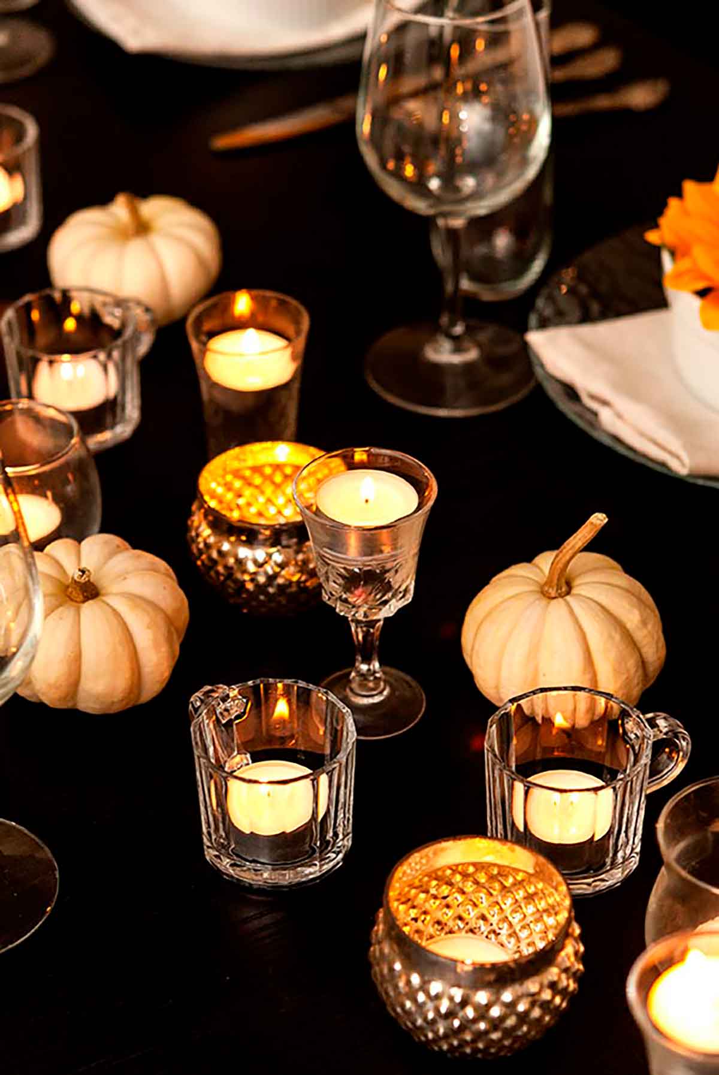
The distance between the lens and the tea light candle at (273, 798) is 94.4 cm.
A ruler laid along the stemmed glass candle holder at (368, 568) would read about 11.6 cm.
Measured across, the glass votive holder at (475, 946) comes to 7.8 cm.
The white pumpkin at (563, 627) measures 8.0 cm across.
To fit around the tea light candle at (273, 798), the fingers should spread 3.8 cm.
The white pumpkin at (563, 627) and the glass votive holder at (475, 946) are 16.6 cm apart.
